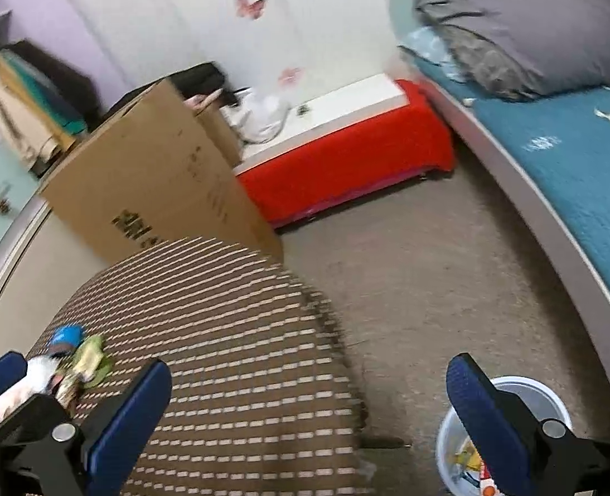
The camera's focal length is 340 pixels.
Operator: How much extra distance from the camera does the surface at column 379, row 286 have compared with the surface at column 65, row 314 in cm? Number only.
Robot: 67.9
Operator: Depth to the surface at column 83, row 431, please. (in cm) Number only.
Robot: 6.4
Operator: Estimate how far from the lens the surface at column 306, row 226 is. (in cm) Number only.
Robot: 147.4
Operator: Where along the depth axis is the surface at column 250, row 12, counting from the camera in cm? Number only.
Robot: 113.5
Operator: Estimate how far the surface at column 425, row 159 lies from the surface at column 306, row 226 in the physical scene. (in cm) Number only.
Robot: 57.1
